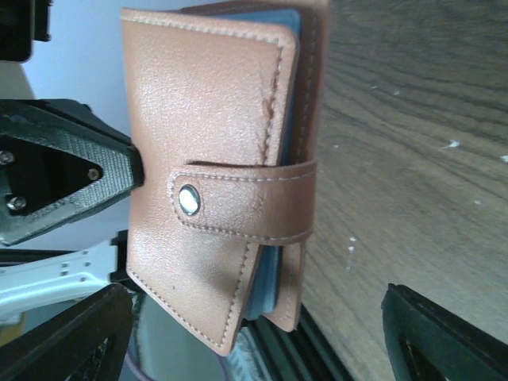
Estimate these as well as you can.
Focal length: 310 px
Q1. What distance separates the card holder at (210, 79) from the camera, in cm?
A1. roughly 8.4 cm

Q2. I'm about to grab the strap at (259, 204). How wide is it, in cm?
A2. roughly 2.0 cm

